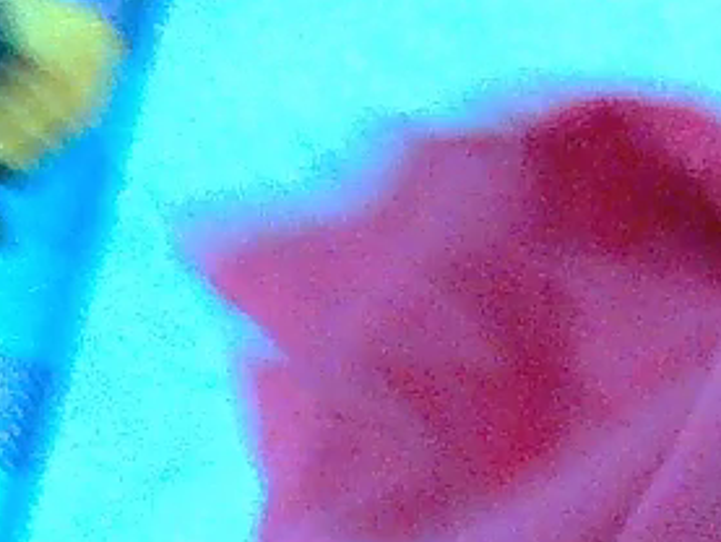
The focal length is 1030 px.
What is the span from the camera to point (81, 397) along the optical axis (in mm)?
754

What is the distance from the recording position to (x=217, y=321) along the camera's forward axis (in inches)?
26.03

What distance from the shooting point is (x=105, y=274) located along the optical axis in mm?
778

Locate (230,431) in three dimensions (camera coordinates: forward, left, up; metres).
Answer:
(0.621, 0.076, -0.096)

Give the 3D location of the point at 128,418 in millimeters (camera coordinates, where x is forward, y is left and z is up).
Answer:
(701, 152, -98)

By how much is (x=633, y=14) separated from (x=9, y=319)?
54.8 centimetres

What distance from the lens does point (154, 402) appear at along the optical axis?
0.686 meters

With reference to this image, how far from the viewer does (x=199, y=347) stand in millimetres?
667

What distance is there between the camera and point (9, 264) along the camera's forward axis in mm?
821

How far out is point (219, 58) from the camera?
29.53 inches

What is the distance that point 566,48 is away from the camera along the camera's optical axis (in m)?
0.514

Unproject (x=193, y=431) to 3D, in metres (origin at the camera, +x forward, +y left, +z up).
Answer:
(0.646, 0.101, -0.099)

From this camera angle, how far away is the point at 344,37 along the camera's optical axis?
65.1 centimetres
